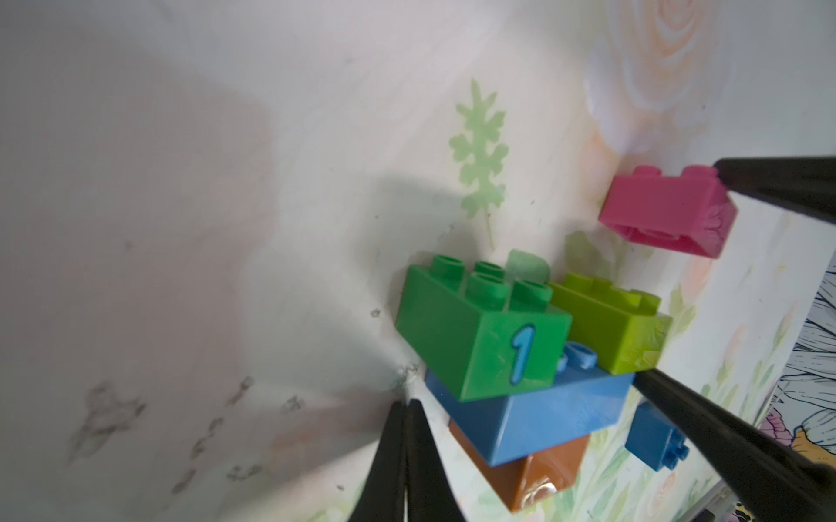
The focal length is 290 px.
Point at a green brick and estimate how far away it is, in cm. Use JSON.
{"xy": [463, 316], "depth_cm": 6.6}
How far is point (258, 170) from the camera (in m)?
0.063
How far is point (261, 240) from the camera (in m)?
0.066
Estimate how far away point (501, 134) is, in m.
0.091
